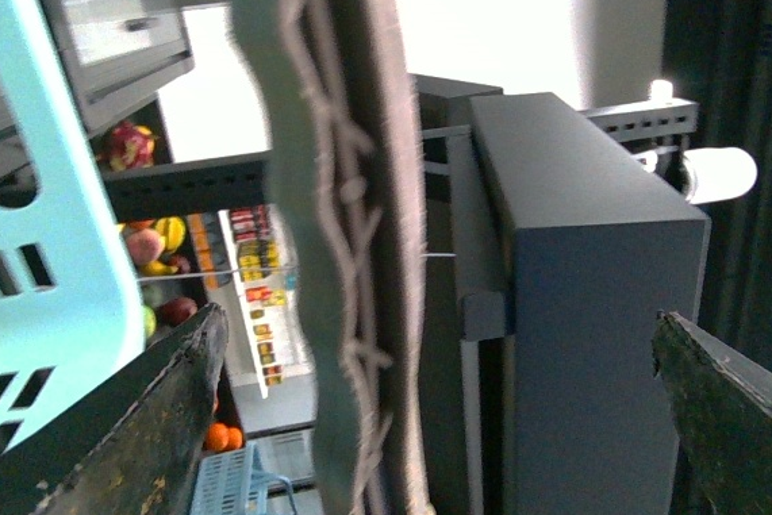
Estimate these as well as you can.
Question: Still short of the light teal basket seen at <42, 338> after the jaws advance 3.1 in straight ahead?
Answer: yes

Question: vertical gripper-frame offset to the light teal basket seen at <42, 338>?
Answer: down: 3.8 in

